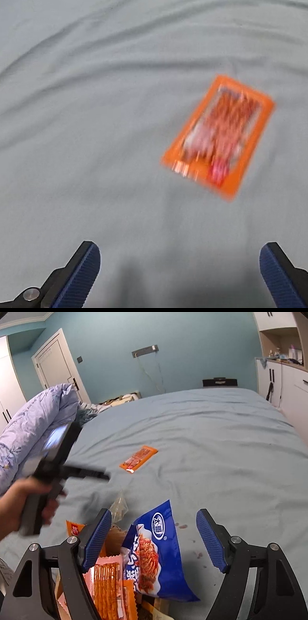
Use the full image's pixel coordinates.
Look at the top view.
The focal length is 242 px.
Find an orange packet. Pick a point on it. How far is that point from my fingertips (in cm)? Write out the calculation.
Where the fingertips would meet: at (179, 243), depth ~ 13.1 cm
Orange packet: at (219, 139), depth ~ 20.3 cm
Forward = object depth - fingertip depth = 20.3 - 13.1 = 7.2 cm
Right of the fingertips ~ 3.4 cm
Down from the fingertips ~ -7.0 cm
Distance = sqrt(forward**2 + right**2 + down**2) = sqrt(7.2**2 + 3.4**2 + (-7.0)**2) = 10.6 cm
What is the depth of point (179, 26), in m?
0.260
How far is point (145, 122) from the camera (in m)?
0.207
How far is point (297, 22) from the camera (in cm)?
28.5
